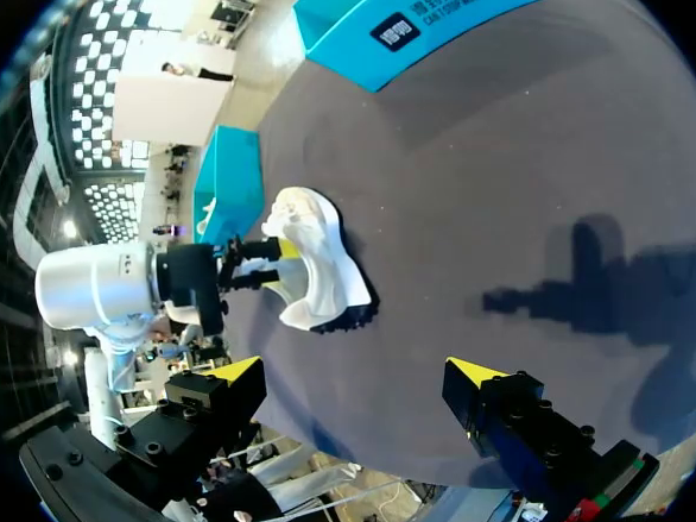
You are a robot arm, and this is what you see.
Please determine how far apart the surface at (174, 129) and the shoe near (315, 265) are. Measure in centimetres. Leave out the unit.
696.3
Please determine how far apart the surface at (418, 334) and the surface at (396, 410) are. Measure in centimetres. Leave out the unit.
13.9
Please determine how far apart the surface at (428, 171) and the surface at (175, 231) are. Measure in centimetres. Leave out the unit.
851.3
Please determine how far apart the surface at (198, 228) and the surface at (265, 107) are. Measure in centimetres. Leave out the unit.
269.6
Which is more close to camera, the surface at (265, 107) or the shoe near (315, 265)?
shoe near (315, 265)
